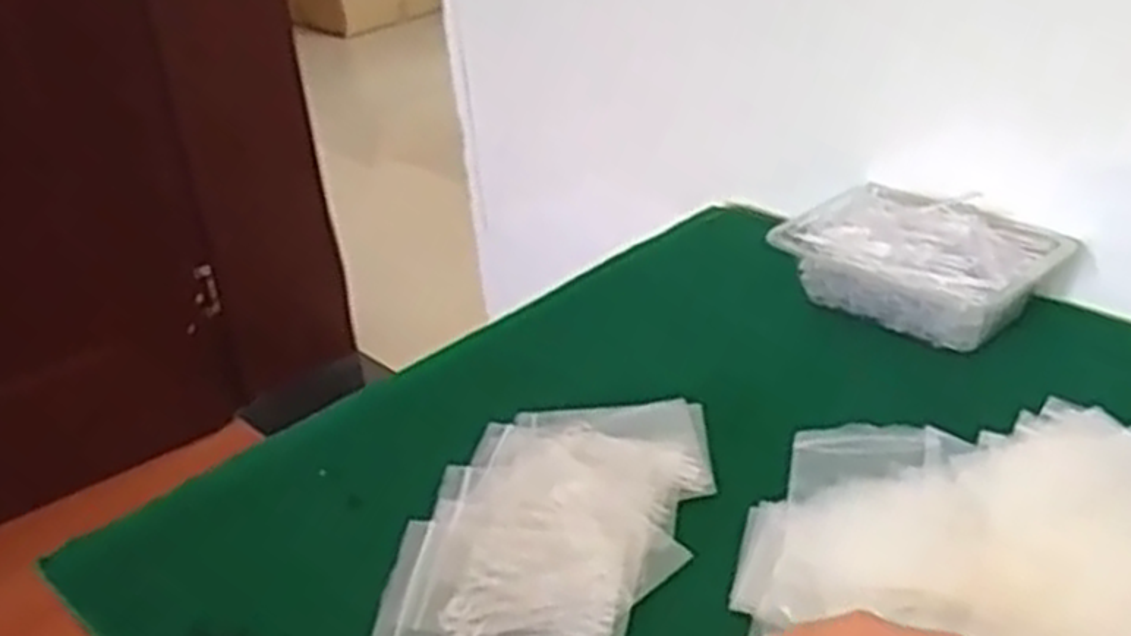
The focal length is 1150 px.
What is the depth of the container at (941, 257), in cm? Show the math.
Edges: (773, 227), (1019, 315)
Actual size ≈ 18.7 cm
Apparent size = √((1019 - 773)² + (315 - 227)²) = 261 px
Depth = focal length × actual size / apparent size = 1150 × 18.7 / 261 = 82.4 cm
